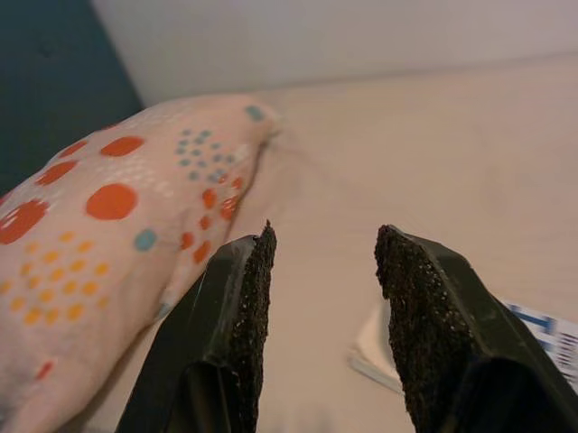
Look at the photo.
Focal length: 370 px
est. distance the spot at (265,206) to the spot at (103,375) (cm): 33.3
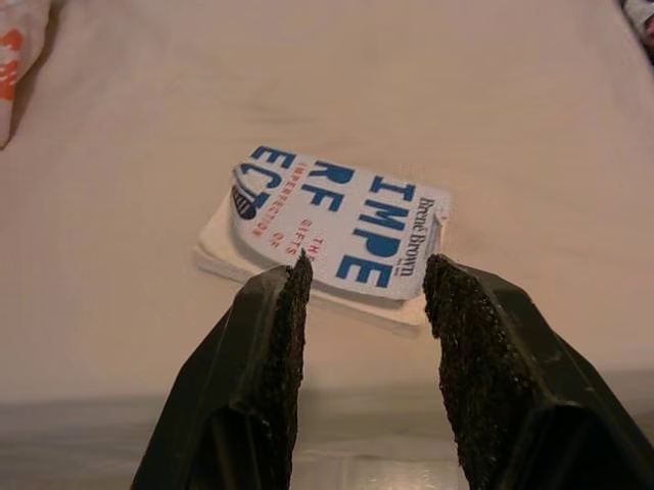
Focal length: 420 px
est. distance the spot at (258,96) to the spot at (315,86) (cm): 6.6
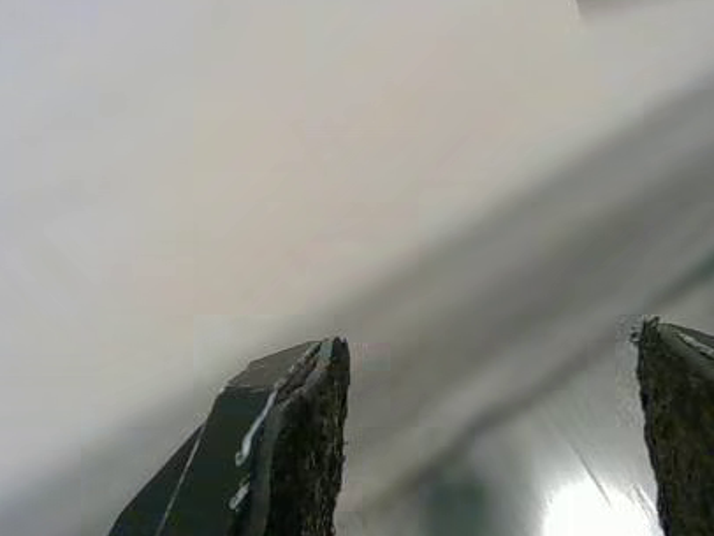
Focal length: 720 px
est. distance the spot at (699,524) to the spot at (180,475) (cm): 5.8
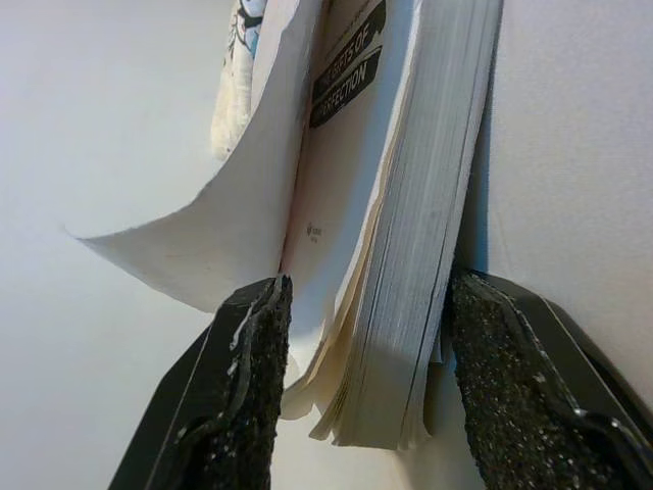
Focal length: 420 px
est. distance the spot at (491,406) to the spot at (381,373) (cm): 3.1
